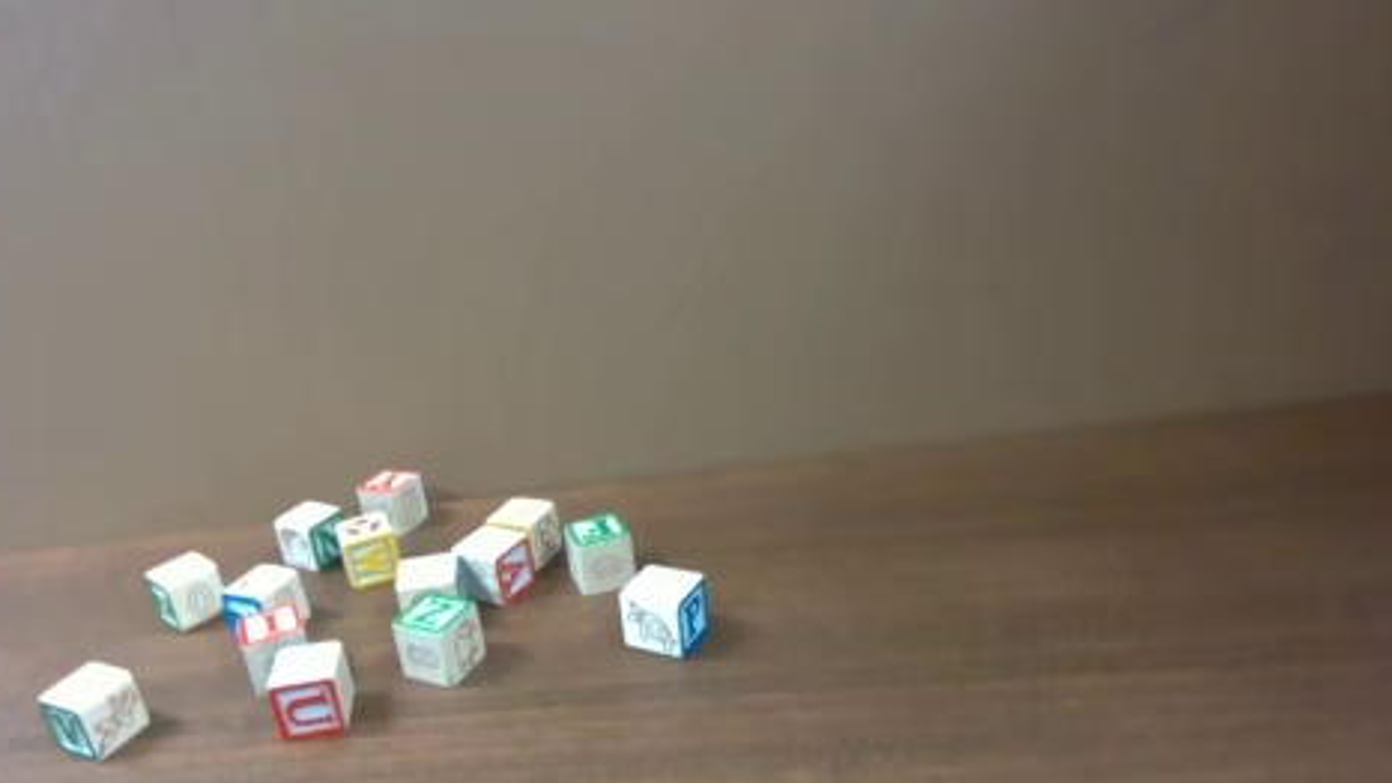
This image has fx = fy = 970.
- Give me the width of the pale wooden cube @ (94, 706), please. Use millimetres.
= 42
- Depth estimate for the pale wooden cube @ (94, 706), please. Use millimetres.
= 432
